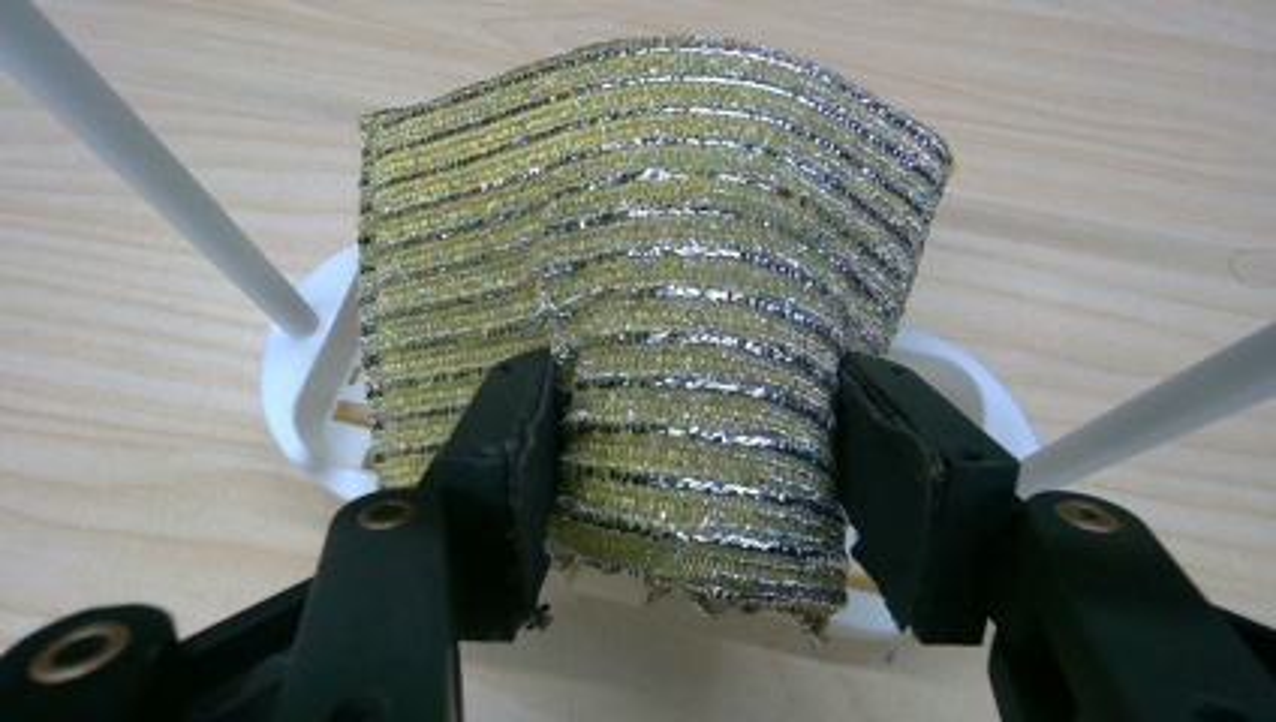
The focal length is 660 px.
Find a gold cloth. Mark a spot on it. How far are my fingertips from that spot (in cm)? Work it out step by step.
Where the fingertips would meet: at (688, 398), depth ≈ 11.2 cm
Gold cloth: at (648, 209), depth ≈ 9.6 cm
Forward = object depth - fingertip depth = 9.6 - 11.2 = -1.6 cm
Right of the fingertips ≈ -0.7 cm
Down from the fingertips ≈ -2.9 cm
Distance = √(forward² + right² + down²) = √((-1.6)² + (-0.7)² + (-2.9)²) = 3.4 cm
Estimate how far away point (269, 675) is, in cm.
6.2
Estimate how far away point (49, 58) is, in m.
0.08
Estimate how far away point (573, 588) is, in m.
0.15
